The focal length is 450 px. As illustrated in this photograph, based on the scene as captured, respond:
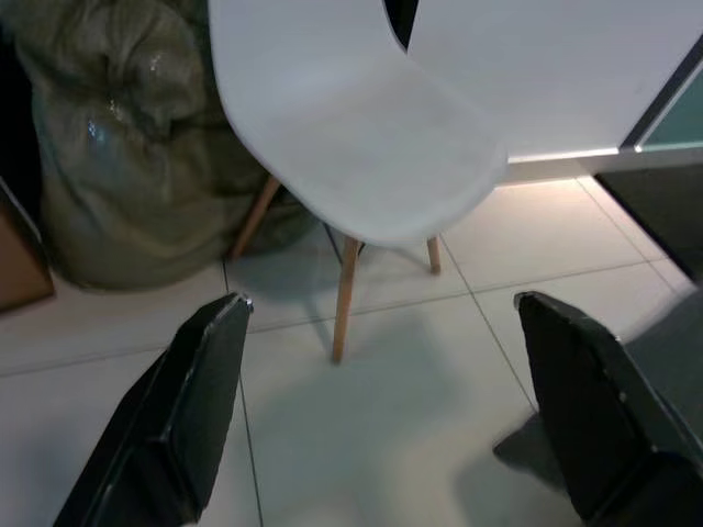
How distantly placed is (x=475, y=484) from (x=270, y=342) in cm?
47.5

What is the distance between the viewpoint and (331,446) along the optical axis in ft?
2.708

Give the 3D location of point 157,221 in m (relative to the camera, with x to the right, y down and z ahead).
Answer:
(-0.344, -0.072, 0.781)

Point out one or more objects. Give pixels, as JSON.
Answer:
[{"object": "chair seat", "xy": [374, 142]}]

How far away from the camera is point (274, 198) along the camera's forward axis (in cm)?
93.1

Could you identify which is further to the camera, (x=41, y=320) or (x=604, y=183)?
(x=604, y=183)

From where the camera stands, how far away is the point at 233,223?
2.895ft

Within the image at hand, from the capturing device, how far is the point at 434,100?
84.2 cm

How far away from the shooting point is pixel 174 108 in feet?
2.278

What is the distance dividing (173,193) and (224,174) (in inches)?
4.31

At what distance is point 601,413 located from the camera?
0.075 metres

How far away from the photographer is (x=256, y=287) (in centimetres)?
99.9

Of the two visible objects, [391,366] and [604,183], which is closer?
[391,366]

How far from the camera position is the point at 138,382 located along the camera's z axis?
0.076 m

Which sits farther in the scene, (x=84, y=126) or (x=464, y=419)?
(x=464, y=419)

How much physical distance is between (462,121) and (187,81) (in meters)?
0.475

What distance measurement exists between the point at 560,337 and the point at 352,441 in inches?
31.93

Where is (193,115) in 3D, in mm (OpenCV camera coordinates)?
(-259, -236, 718)
